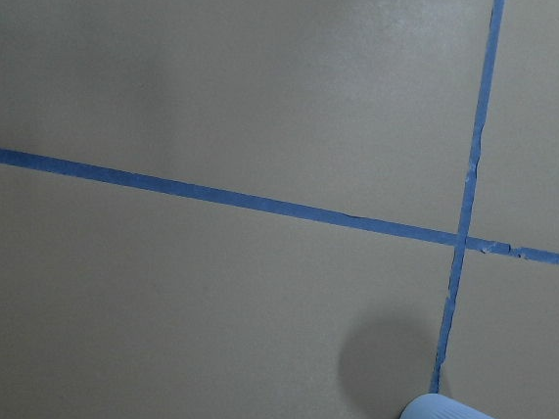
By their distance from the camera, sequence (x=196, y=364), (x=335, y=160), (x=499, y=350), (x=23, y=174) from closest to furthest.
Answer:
(x=23, y=174) < (x=196, y=364) < (x=335, y=160) < (x=499, y=350)

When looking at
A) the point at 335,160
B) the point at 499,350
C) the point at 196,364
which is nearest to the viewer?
the point at 196,364

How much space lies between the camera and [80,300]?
0.309 m

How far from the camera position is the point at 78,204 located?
12.16 inches

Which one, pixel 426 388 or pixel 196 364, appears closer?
pixel 196 364

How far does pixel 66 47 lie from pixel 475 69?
311mm

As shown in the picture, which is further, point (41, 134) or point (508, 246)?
point (508, 246)

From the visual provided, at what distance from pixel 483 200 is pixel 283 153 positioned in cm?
17.4

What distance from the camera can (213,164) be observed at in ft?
1.078

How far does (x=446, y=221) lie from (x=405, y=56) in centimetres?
13.6

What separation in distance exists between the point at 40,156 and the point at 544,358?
0.433 m

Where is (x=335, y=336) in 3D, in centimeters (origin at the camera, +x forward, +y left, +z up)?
(35.0, -4.3, -9.8)

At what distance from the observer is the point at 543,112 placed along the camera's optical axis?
391 millimetres

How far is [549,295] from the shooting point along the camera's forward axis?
0.394 meters

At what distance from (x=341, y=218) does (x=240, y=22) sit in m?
0.163

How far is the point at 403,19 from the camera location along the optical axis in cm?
36.1

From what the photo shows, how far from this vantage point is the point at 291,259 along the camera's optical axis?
1.122ft

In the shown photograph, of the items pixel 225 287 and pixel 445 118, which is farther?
pixel 445 118

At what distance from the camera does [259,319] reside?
337 millimetres

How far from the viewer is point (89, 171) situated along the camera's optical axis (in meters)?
0.310

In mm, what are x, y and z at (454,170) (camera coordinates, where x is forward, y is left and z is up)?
(372, -143, 32)

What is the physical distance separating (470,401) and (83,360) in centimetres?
30.7

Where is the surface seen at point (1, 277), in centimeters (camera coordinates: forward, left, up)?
(29.9, 18.3, -4.5)
